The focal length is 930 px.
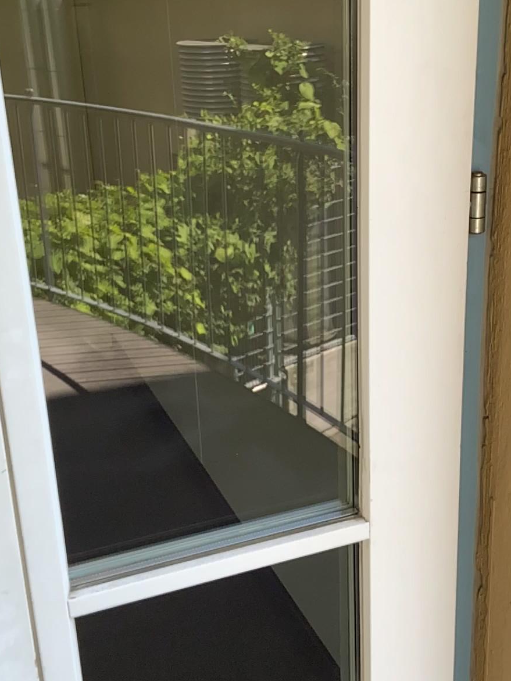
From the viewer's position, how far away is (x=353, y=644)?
1.29 m

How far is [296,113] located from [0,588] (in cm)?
111

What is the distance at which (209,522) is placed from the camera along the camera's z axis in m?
2.96

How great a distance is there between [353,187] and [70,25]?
3144 millimetres

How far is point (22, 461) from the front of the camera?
3.16ft

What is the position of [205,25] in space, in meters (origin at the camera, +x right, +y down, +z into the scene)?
(-0.13, -0.79, 2.31)

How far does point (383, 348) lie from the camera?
1.06 metres

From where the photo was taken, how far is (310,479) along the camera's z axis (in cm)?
221

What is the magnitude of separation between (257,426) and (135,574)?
4.24 ft

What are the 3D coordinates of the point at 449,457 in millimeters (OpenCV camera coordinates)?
(240, 144, 1155)

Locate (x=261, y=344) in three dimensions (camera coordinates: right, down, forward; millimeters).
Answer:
(16, 8, 2257)

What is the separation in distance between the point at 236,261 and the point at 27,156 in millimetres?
1859

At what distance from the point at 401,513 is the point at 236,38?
133 cm

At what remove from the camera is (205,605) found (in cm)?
243

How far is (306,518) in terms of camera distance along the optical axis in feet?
3.73

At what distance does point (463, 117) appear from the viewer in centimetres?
101

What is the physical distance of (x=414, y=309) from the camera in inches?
41.7

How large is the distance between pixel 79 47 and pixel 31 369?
320 centimetres
